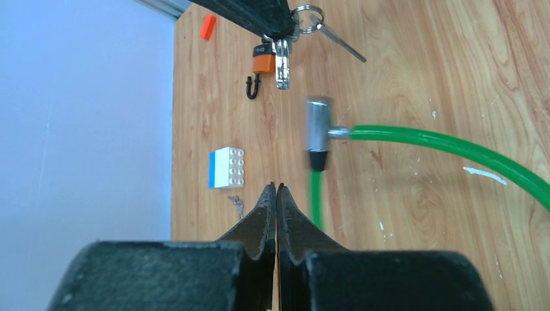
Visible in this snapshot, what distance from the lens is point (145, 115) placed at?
0.67 m

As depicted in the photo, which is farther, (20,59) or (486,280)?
(20,59)

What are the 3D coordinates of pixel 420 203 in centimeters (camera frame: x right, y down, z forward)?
(13.8, 4.4, 27.3)

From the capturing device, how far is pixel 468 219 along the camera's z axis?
24.4cm

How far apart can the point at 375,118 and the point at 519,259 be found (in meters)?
0.18

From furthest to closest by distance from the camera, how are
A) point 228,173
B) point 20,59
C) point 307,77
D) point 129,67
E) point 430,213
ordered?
1. point 129,67
2. point 20,59
3. point 228,173
4. point 307,77
5. point 430,213

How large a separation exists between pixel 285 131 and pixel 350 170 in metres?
0.13

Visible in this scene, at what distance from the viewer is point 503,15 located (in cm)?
24.5

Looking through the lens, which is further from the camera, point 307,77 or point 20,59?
point 20,59

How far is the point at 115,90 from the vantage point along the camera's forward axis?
2.072 feet

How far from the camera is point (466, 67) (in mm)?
260

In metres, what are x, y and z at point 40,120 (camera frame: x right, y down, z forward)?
(-0.450, -0.072, 0.521)

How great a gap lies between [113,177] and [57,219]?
12.2 cm

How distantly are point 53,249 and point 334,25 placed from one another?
0.60 meters

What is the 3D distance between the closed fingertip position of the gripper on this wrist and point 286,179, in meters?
0.25

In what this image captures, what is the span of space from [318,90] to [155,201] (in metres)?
0.47

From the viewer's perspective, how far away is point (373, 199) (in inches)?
12.11

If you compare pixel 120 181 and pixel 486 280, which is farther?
pixel 120 181

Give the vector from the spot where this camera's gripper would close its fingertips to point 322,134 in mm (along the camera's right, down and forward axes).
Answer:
(33, -35, 61)

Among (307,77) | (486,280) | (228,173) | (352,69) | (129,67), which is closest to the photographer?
(486,280)

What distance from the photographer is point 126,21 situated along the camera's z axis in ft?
2.25

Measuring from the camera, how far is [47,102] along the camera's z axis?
1.751 ft

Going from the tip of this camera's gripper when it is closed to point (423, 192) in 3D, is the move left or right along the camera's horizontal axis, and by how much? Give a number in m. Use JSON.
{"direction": "right", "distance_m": 0.141}

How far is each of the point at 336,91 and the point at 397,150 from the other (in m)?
0.11

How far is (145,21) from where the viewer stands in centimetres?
72.2

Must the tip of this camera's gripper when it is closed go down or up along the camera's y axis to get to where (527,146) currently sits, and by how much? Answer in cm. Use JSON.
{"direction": "up", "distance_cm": 2.7}

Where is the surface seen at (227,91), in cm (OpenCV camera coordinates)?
(-10.1, -12.8, 53.9)
